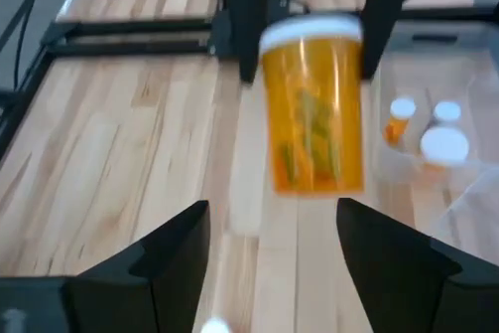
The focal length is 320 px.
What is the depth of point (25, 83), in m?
0.542
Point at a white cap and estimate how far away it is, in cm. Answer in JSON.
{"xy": [444, 145], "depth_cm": 33.0}
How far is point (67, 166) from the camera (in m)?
0.468
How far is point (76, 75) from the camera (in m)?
0.561
